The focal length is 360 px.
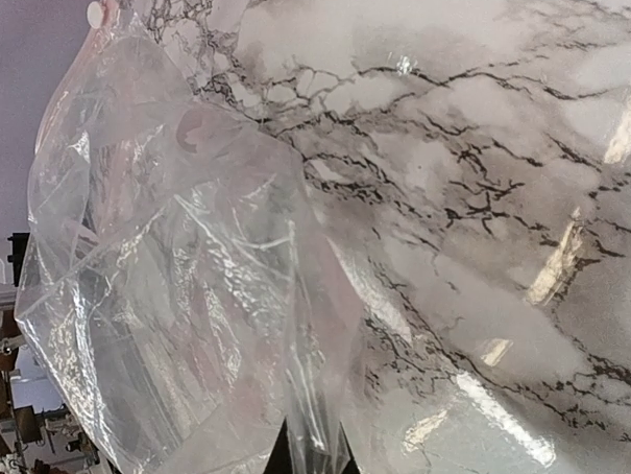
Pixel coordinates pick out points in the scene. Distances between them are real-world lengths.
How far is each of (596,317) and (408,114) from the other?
0.277 ft

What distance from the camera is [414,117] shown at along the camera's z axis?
11.0cm

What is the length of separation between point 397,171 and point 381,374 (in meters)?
0.07

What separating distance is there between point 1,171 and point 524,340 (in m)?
0.82

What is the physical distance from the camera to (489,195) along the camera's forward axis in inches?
3.72

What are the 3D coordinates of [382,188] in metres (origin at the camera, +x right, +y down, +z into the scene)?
(0.023, -0.017, 0.122)

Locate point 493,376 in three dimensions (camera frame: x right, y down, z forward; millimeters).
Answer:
(55, 42, 95)

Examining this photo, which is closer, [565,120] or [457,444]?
[565,120]

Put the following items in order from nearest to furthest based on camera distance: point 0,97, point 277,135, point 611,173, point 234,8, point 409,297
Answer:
point 611,173, point 409,297, point 277,135, point 234,8, point 0,97

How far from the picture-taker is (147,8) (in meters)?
0.31

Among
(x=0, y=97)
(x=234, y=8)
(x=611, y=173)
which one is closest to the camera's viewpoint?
(x=611, y=173)

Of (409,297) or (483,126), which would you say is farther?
(409,297)

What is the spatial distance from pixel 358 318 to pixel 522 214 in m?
0.07

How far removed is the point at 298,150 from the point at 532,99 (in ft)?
0.32

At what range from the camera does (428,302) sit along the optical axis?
11.2 cm

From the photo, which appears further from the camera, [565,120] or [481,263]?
[481,263]

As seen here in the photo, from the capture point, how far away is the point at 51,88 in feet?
1.65

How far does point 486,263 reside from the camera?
0.10m

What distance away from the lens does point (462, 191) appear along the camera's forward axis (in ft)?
0.33

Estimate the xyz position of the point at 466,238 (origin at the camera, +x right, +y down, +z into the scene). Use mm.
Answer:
(45, 1, 101)

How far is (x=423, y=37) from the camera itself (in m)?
0.10

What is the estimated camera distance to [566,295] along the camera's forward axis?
0.08 m
